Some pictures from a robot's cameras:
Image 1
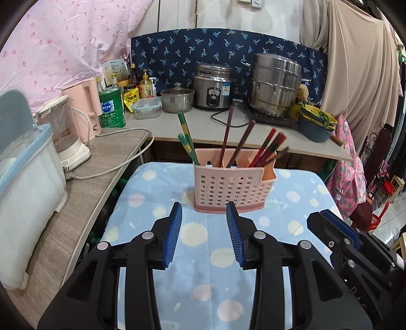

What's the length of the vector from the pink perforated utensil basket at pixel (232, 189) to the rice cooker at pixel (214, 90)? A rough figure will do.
24 inches

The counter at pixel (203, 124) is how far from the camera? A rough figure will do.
27 inches

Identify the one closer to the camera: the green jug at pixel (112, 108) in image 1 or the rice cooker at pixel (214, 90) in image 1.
The green jug

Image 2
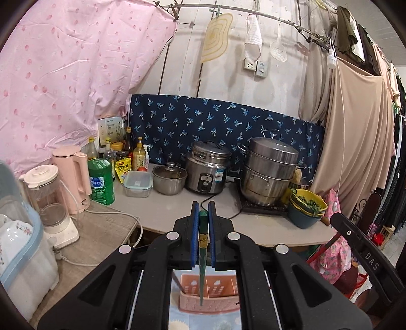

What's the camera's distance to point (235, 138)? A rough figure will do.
40 inches

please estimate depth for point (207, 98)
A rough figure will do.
41 inches

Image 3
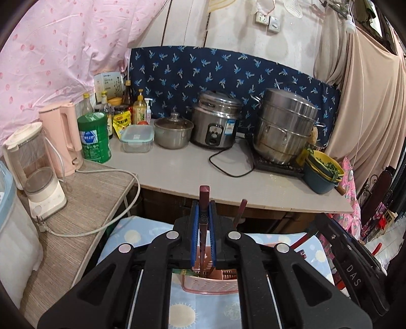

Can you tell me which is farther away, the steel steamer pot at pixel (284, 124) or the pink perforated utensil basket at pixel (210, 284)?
The steel steamer pot

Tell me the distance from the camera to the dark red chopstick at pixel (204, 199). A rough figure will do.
5 inches

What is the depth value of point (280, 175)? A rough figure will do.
27 inches

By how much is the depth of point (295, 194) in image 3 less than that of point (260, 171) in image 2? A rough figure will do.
5 inches

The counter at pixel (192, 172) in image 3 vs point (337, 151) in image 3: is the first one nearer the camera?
Yes

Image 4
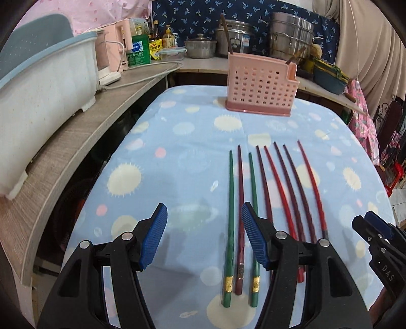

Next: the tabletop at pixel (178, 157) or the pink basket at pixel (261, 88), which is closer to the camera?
The tabletop

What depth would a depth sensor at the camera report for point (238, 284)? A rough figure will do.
5 inches

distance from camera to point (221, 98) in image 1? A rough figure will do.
31 inches

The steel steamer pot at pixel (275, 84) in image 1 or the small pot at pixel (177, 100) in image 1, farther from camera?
The small pot

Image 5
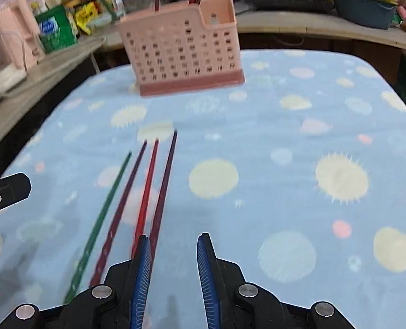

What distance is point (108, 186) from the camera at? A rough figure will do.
11 inches

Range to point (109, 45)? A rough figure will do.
26 inches

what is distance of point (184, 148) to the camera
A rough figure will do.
12 inches

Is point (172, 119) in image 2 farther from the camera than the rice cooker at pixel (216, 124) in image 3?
Yes

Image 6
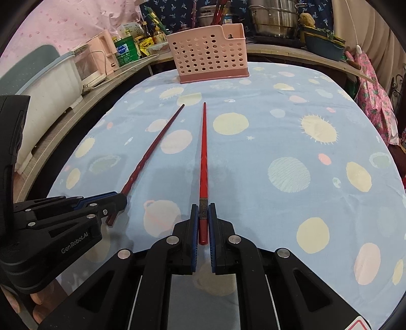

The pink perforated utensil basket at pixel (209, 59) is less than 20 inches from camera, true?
Yes

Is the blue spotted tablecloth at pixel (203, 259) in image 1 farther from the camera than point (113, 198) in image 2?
No

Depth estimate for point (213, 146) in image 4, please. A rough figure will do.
11 inches

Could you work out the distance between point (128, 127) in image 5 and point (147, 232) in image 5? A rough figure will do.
8 inches

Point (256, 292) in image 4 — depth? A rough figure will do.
5 inches

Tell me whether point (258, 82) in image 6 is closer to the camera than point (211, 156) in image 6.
No

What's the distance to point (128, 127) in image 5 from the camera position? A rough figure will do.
14 inches

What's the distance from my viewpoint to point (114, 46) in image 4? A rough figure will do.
16 inches

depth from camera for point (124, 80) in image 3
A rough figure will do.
34 inches

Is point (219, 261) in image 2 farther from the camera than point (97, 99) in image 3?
No

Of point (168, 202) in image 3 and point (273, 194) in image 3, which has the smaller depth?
Point (273, 194) in image 3

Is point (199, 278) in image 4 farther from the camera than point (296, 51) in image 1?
No

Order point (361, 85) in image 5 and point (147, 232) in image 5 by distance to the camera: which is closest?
Point (147, 232) in image 5

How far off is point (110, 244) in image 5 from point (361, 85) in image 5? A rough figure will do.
18 inches

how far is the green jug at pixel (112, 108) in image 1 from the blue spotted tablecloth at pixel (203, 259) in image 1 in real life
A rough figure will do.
26 inches

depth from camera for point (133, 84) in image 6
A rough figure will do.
20 inches

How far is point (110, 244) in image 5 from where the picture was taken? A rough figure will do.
9 inches

